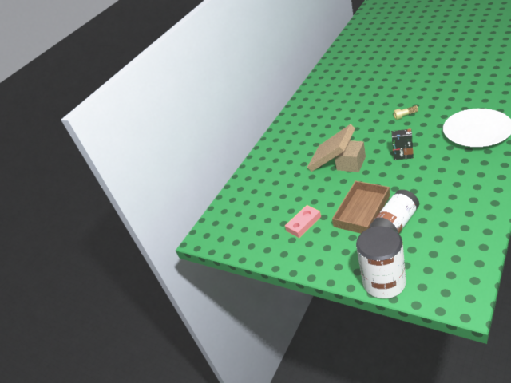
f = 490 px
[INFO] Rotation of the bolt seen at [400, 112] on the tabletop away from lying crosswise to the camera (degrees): 10
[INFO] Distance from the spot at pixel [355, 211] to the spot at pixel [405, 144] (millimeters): 194
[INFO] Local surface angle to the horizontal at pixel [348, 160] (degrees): 89
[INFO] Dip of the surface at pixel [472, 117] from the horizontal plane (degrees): 35
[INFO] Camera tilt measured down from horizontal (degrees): 39
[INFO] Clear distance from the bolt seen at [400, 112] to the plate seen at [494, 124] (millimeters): 90
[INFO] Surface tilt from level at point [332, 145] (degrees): 38
